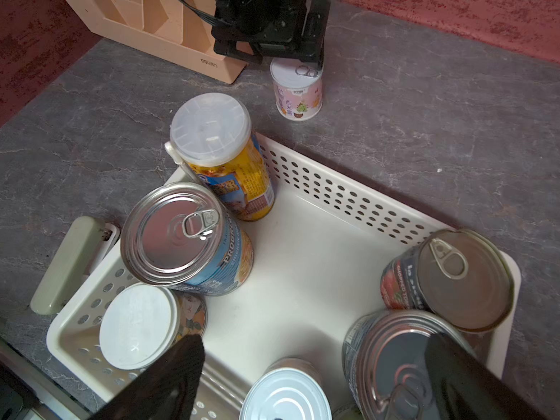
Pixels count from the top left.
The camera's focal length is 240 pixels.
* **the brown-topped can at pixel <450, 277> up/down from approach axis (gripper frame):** Down: 4 centimeters.
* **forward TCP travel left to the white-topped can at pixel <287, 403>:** 5 centimeters.
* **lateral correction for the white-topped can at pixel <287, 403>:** Left: 2 centimeters.
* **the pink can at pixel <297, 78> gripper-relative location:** Left: 2 centimeters / up: 9 centimeters / forward: 32 centimeters.
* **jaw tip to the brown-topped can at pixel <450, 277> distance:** 14 centimeters.
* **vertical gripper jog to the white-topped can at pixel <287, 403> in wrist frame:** Down: 13 centimeters.
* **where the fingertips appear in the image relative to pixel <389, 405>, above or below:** Above.
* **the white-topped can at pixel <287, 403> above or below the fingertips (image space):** Below.
